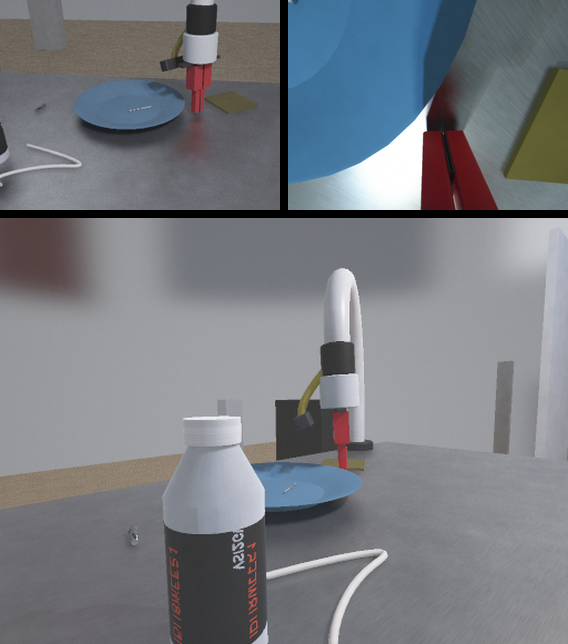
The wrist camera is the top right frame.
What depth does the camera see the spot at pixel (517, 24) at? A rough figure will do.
~8cm
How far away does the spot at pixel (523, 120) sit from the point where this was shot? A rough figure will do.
~10cm
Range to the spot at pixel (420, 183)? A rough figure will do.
~12cm
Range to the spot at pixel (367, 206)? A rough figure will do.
~13cm
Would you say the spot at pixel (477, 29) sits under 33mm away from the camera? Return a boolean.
False
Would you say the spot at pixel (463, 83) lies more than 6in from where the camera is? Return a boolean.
False
